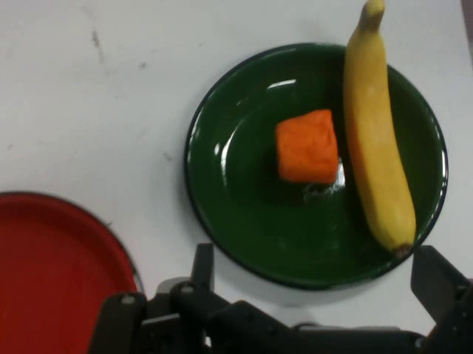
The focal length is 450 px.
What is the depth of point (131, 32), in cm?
46.3
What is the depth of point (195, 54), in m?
0.452
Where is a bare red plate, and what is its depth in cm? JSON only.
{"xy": [51, 272], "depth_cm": 37.6}
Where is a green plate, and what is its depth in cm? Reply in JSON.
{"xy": [237, 192], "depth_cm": 40.1}
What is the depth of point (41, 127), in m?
0.432
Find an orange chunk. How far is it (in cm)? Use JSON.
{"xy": [307, 147], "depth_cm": 35.6}
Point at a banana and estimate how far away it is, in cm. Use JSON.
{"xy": [376, 141], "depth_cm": 37.1}
